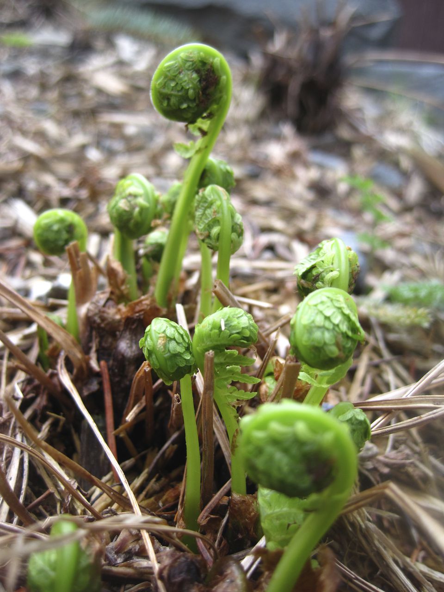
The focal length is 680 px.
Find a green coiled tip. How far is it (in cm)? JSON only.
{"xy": [291, 447], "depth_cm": 16.8}
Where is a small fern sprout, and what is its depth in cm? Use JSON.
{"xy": [204, 114], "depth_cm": 24.4}
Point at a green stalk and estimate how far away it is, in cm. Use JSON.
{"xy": [190, 179], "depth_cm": 25.3}
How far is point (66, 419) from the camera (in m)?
0.27
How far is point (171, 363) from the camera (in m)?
0.20
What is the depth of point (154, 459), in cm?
25.5
